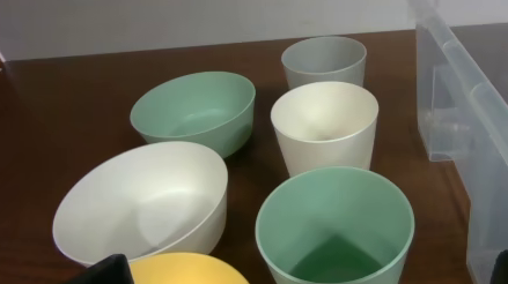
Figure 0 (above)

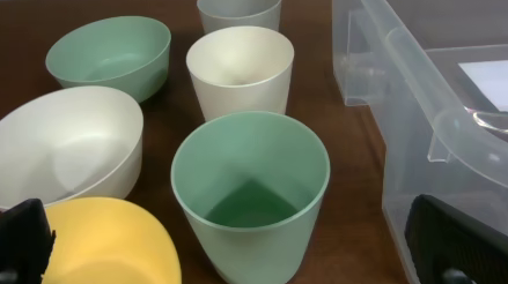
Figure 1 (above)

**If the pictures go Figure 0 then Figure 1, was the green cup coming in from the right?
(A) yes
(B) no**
(A)

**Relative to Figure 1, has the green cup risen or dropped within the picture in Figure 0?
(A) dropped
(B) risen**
(A)

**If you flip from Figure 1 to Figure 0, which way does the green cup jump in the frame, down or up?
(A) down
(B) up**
(A)

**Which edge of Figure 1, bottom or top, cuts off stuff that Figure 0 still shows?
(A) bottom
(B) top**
(B)

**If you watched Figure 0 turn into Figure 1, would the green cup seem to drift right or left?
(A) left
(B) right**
(A)

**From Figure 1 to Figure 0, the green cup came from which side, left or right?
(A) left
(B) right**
(A)

